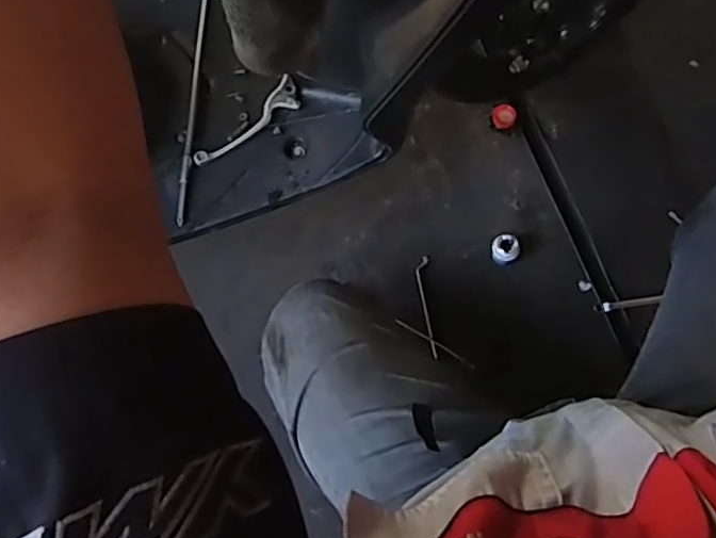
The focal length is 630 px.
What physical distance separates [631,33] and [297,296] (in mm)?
786

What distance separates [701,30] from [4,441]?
48.48 inches

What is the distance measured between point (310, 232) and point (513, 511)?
0.819 m

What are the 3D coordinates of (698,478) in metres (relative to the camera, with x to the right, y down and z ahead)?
(0.141, 0.087, 0.255)

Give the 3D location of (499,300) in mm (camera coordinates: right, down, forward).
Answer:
(229, 51, 1002)

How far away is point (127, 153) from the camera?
204mm

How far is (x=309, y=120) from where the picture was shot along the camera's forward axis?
0.831 metres

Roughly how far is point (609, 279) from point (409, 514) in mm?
759

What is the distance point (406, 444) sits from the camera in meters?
0.658

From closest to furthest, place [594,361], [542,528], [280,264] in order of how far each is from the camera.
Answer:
[542,528], [594,361], [280,264]

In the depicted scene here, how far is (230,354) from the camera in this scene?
3.603 feet

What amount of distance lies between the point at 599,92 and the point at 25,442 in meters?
1.056

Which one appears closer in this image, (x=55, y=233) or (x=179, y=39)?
(x=55, y=233)

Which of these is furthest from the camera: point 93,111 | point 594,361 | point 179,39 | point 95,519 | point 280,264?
point 280,264

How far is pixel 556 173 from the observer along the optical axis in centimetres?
101.5

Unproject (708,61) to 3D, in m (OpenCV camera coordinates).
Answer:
(0.633, -0.375, 1.061)

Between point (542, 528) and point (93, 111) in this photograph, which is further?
point (542, 528)

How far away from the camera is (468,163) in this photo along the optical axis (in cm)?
103.4

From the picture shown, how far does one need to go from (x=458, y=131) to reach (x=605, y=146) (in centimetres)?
25.3

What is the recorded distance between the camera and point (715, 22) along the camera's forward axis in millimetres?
1046

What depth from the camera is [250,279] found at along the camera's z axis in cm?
109.9

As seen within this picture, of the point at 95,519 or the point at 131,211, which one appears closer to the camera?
the point at 95,519

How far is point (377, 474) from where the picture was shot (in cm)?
65.2
